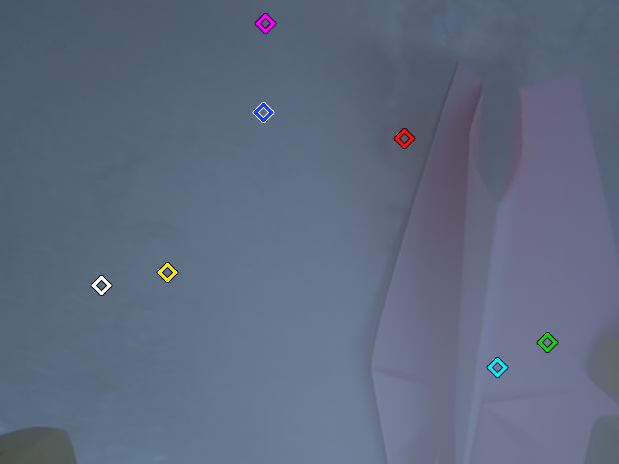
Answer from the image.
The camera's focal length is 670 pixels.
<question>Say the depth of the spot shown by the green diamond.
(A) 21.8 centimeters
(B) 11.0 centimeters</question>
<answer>A</answer>
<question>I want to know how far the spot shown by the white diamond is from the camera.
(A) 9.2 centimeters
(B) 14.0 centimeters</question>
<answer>B</answer>
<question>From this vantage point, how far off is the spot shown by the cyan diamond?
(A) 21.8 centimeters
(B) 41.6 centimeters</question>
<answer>A</answer>
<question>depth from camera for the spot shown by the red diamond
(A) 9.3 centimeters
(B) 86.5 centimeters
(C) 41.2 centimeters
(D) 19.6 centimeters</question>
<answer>D</answer>
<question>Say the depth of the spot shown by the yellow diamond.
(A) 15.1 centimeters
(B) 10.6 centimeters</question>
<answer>A</answer>
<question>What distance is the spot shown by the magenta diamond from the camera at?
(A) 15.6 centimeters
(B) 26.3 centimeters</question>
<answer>A</answer>
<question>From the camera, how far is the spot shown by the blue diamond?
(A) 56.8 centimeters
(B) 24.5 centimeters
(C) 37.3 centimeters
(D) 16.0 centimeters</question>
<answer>D</answer>
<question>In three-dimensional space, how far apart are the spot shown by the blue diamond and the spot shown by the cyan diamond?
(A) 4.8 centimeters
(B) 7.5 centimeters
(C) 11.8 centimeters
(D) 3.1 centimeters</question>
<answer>C</answer>
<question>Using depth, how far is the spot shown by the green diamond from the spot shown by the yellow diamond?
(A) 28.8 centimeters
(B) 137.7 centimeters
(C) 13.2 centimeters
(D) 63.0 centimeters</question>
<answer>C</answer>
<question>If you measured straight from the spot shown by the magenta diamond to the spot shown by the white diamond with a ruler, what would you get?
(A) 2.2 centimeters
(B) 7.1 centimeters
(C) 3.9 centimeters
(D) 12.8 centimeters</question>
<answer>B</answer>
